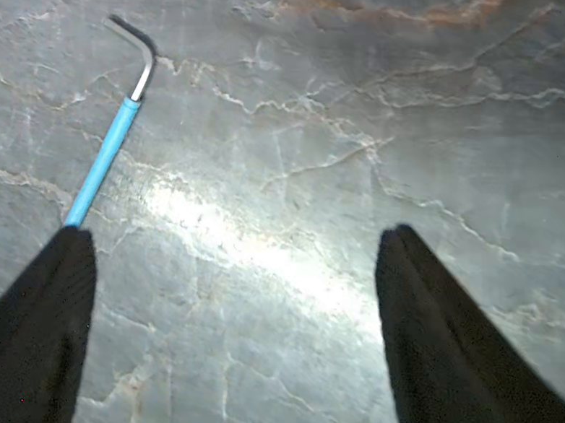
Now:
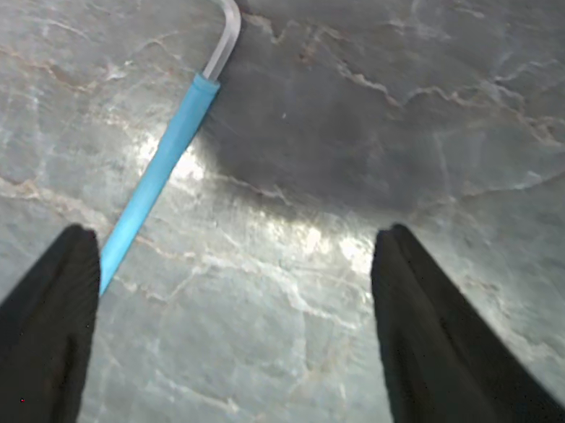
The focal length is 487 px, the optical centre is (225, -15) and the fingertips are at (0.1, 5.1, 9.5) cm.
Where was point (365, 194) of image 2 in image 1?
[231, 174]
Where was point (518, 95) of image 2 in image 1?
[321, 105]
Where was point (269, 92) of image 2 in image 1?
[172, 107]
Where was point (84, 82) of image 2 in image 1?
[59, 104]
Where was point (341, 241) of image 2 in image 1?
[218, 206]
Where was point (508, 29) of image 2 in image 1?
[313, 62]
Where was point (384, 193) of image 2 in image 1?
[243, 172]
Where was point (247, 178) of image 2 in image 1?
[159, 165]
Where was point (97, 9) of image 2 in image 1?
[68, 55]
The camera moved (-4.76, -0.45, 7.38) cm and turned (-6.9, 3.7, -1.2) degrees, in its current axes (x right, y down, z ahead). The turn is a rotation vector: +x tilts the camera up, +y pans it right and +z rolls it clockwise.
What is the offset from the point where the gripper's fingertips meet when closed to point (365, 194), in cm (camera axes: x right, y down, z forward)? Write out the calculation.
In image 1: (231, 174)
Lens distortion: small
Corrected for the turn = (231, 174) rotated by (6.9, -3.7, 1.2) degrees = (197, 109)
Shift in x = 197 - 365 = -168 px
Pixels from centre = 197 - 225 = -28 px
Depth = (focal length × move right - pixels from centre × move ahead) / shift = (487 × (-4.76) - (-28) × 7.38) / (-168) = (-2318.12 - (-206.64)) / (-168) = -2111.48 / (-168) = 12.6 cm
Right of the camera ≈ 3.6 cm
Down from the camera ≈ 5.1 cm
Offset = (right, down, depth) - fingertips = (3.6, 5.1, 12.6) - (0.1, 5.1, 9.5) = (3.5, 0.0, 3.1) cm
If I closed now, would that point be between the fingertips? no
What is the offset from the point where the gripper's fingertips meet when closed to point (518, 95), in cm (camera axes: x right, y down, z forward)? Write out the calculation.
In image 1: (321, 105)
Lens distortion: small
Corrected for the turn = (321, 105) rotated by (6.9, -3.7, 1.2) degrees = (285, 45)
Shift in x = 285 - 518 = -233 px
Pixels from centre = 285 - 225 = 60 px
Depth = (focal length × move right - pixels from centre × move ahead) / shift = (487 × (-4.76) - 60 × 7.38) / (-233) = (-2318.12 - 442.8) / (-233) = -2760.92 / (-233) = 11.8 cm
Right of the camera ≈ 7.1 cm
Down from the camera ≈ 2.5 cm
Offset = (right, down, depth) - fingertips = (7.1, 2.5, 11.8) - (0.1, 5.1, 9.5) = (7.0, -2.6, 2.3) cm
If I closed now, would that point be between the fingertips? no
